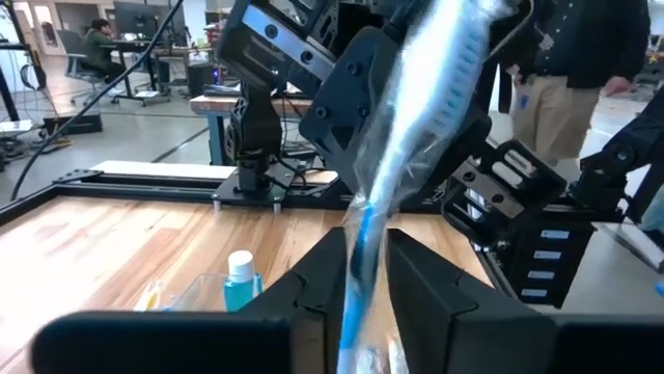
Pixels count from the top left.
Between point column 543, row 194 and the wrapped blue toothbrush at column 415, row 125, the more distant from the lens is point column 543, row 194.
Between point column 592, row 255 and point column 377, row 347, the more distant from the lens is point column 592, row 255.
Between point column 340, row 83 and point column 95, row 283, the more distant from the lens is point column 95, row 283.
